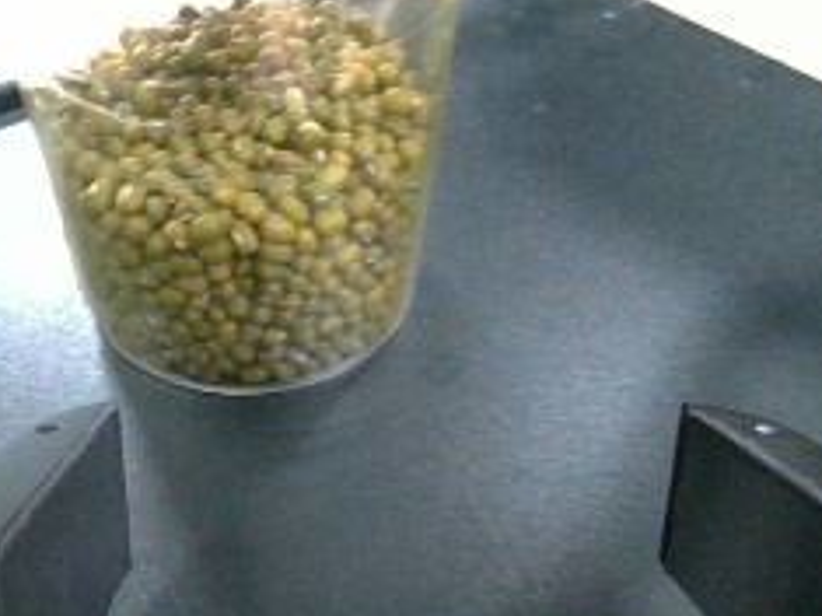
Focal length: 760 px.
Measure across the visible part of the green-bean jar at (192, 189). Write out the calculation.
Physical span ≈ 5.9 cm
Endpoints: (54, 189), (428, 189)
Span in the image = 428 - 54 = 374 px
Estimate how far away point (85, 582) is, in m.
0.082
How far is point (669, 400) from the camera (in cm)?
13.6
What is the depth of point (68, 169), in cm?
11.3
